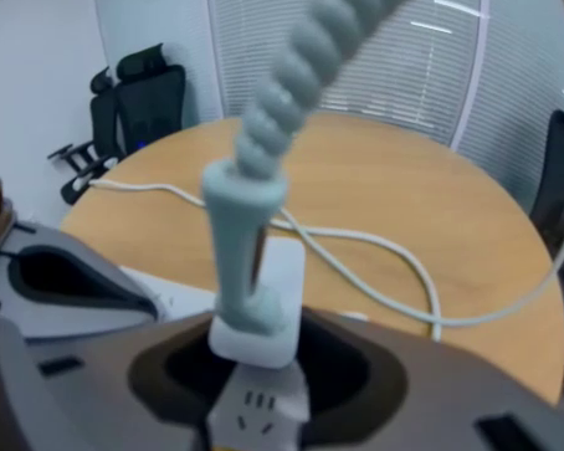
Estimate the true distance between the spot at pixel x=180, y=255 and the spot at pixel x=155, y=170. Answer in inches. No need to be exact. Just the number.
10
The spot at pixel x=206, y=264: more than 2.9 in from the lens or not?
Yes
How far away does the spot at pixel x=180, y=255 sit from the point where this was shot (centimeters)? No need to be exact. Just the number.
17
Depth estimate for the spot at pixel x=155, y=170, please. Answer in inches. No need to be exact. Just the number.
13
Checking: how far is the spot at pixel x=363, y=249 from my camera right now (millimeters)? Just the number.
184
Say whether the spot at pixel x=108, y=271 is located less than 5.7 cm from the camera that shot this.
No
